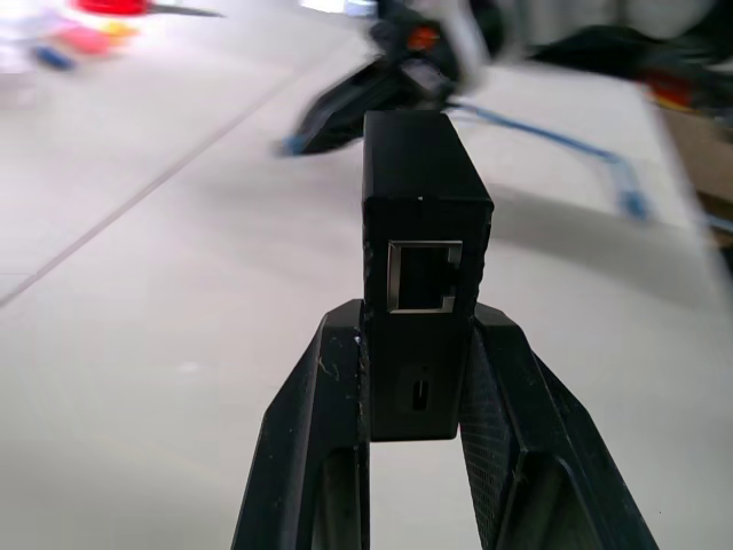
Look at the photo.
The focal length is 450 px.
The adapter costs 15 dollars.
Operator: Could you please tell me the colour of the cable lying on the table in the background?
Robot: Blue
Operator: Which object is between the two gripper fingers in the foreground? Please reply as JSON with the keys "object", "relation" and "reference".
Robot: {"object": "black box with a port", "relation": "between", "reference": "gripper fingers"}
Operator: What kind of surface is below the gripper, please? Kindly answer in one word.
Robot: Table
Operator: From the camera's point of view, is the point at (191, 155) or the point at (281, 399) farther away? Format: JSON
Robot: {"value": "point at (191, 155)"}
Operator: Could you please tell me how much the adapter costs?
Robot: The adapter costs 15 dollars.
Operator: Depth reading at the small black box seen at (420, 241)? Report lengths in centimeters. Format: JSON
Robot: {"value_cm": 7.6}
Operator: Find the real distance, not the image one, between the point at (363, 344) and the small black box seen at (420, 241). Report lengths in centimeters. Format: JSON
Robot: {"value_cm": 2.1}
